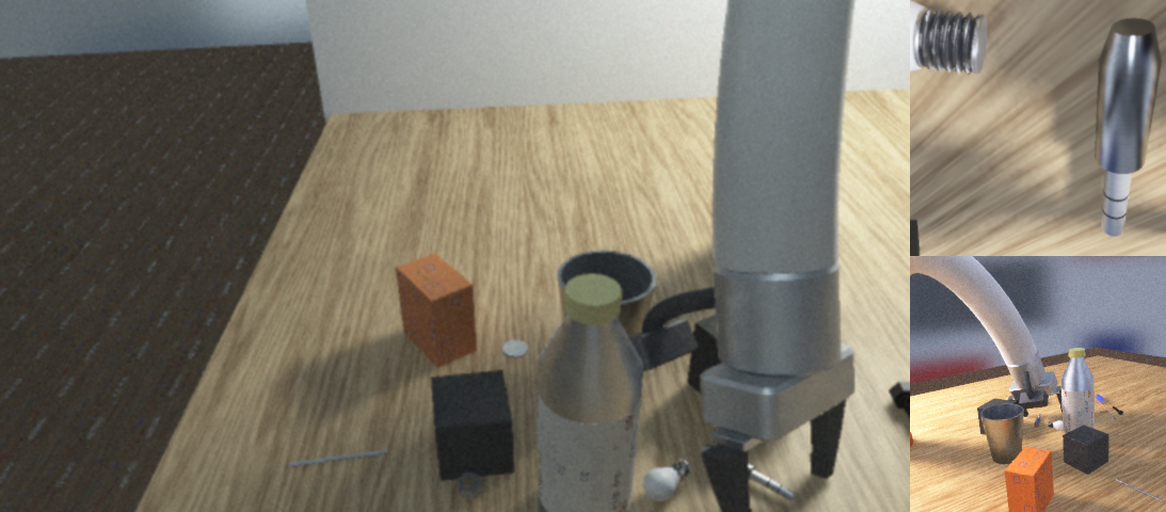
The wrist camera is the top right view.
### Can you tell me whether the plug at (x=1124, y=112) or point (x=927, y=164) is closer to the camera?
The plug at (x=1124, y=112)

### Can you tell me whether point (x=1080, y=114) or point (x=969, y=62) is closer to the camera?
Point (x=969, y=62)

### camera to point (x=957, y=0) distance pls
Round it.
7cm

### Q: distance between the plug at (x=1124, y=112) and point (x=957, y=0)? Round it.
4cm

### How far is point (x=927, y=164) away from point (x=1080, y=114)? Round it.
5cm

